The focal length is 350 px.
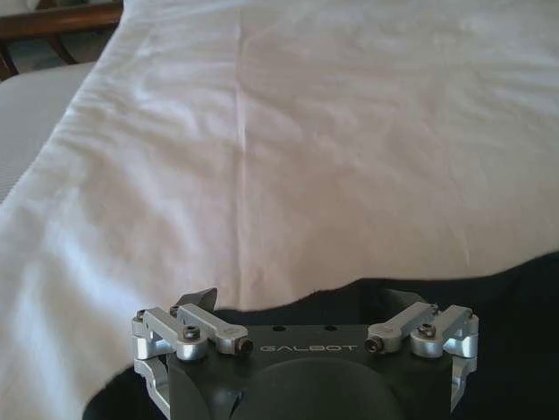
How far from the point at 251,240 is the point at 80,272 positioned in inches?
6.16

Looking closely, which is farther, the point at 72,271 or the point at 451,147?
the point at 451,147

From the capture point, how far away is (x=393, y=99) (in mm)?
449

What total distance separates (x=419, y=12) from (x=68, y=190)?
0.655 m

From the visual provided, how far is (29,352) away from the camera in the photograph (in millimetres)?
263

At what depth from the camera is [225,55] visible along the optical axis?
0.592 meters

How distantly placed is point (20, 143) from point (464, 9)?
97.8cm

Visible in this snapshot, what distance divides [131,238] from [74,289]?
2.48 inches

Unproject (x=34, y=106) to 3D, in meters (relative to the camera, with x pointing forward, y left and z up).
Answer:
(0.944, 0.662, 0.280)

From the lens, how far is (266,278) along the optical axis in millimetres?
273

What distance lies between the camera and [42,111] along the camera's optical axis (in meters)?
0.918

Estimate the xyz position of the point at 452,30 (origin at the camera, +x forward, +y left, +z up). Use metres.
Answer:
(0.580, -0.284, 0.296)

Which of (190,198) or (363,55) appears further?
(363,55)

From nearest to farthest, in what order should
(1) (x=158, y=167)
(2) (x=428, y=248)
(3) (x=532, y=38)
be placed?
(2) (x=428, y=248)
(1) (x=158, y=167)
(3) (x=532, y=38)

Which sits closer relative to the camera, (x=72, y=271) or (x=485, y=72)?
(x=72, y=271)

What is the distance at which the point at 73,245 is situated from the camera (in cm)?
33.3

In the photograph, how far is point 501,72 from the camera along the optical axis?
46.9 cm

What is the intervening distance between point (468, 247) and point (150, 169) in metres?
0.333

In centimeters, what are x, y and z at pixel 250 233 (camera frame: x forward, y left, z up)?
(30.4, 2.5, -2.0)

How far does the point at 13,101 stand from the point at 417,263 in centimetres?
115.9

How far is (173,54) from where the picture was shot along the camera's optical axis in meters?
0.639

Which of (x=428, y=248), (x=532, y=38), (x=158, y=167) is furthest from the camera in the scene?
(x=532, y=38)

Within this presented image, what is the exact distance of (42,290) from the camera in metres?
0.302
